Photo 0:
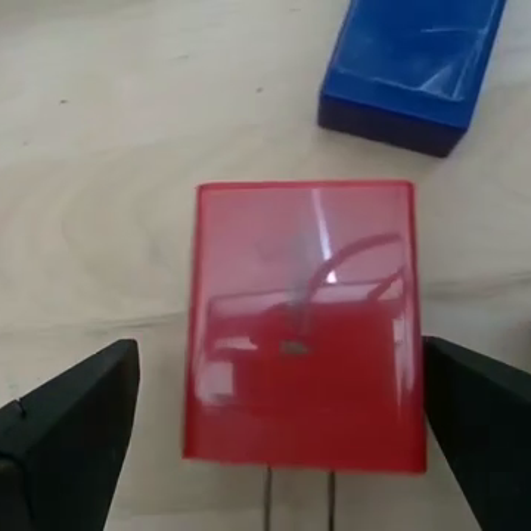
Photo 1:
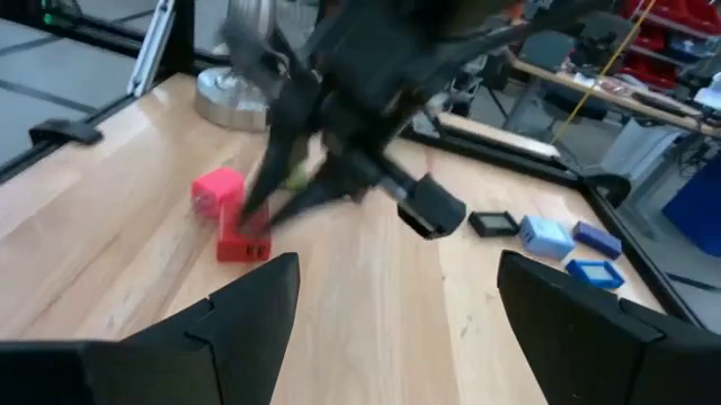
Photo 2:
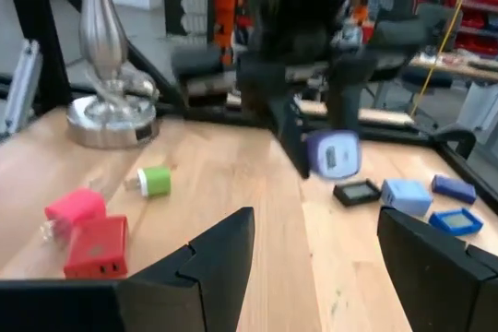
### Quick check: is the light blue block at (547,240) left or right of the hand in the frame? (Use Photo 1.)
Right

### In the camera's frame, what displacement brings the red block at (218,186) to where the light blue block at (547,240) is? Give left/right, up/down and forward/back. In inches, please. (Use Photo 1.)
Right: 14.0 inches / down: 2.4 inches / forward: 4.2 inches

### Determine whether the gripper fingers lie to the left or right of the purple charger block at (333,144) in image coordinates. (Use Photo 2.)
Left

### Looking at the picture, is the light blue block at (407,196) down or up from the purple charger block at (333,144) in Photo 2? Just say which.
Down

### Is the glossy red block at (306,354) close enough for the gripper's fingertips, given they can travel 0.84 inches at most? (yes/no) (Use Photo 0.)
Yes

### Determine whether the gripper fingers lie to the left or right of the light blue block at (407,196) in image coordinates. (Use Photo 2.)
Left

